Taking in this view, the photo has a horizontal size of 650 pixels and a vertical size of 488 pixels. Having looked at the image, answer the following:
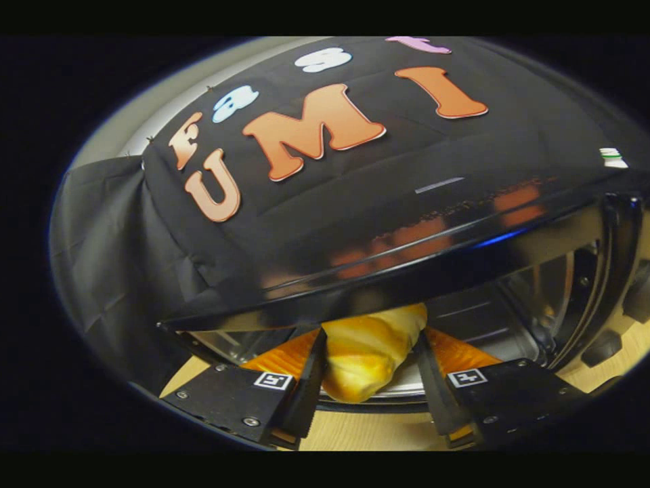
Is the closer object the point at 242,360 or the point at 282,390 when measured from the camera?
the point at 282,390

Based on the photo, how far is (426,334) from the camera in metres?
0.107

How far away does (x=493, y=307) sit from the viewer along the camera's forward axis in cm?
12.2

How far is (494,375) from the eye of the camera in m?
0.047

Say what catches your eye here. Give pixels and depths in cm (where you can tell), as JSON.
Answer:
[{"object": "light wooden table", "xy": [372, 434]}, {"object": "black glossy toaster oven", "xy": [446, 230]}, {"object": "golden bread roll", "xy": [365, 359], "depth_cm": 9.8}]

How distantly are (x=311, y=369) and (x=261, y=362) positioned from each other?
26 mm

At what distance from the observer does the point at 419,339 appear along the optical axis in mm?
108

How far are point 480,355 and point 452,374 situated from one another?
27 millimetres

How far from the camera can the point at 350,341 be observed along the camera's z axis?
10.7cm

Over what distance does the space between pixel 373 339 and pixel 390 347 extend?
0.034 feet

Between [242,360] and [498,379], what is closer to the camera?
[498,379]

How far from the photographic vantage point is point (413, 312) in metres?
0.114

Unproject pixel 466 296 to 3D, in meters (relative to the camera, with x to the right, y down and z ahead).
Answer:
(0.116, 0.051, 0.150)

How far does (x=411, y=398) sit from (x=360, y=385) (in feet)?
0.151

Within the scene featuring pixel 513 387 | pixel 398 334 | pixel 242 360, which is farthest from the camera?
pixel 242 360

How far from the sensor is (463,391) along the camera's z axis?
0.150 feet

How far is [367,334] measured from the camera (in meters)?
0.105

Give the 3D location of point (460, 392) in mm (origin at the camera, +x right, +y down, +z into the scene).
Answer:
(42, 59, 46)
